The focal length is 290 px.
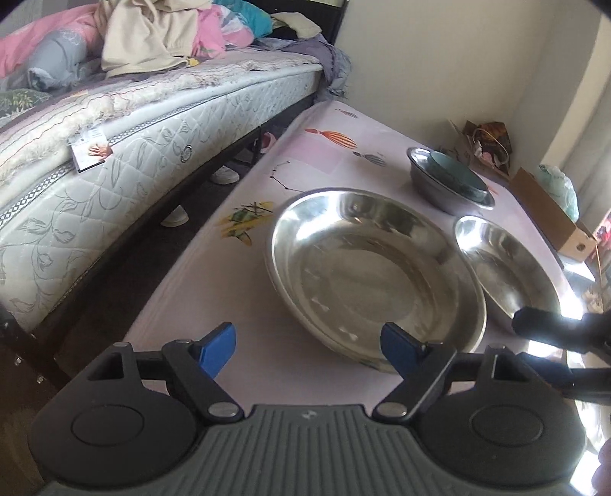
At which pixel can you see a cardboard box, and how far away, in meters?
(550, 206), 0.732 meters

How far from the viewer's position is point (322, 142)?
1.445 feet

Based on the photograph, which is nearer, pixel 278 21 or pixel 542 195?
pixel 542 195

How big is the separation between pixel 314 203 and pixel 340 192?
0.030 meters

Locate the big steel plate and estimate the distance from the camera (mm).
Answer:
(374, 275), 248 mm

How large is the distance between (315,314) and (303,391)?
0.056 m

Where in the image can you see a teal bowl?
(454, 174)

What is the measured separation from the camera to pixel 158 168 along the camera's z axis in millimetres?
499

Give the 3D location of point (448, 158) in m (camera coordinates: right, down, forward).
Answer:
(0.243, -0.178, 0.431)

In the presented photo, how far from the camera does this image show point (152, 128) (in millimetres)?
425

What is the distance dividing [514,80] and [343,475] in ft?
7.324

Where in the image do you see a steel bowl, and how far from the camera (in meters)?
(438, 187), 0.361 meters

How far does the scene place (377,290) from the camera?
237 mm

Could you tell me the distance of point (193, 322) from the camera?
0.181m

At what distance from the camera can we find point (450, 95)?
4.907ft

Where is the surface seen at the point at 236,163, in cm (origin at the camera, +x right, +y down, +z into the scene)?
(-31.3, -42.8, 116.5)

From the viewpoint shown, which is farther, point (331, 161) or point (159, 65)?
point (159, 65)

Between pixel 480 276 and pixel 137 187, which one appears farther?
pixel 137 187

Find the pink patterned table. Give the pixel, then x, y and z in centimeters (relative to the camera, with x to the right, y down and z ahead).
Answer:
[336, 126], at (5.8, -27.2, 52.8)

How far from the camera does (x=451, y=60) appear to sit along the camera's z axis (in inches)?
52.60

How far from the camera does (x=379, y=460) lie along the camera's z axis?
0.146 ft

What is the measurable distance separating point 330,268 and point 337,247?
0.025 meters
